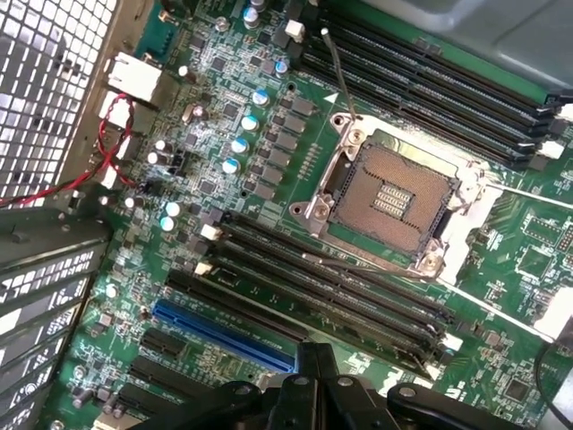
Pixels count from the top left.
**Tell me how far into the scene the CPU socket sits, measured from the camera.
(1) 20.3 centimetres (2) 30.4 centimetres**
(1)

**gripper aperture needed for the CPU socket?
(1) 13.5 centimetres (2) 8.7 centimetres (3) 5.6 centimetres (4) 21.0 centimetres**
(2)

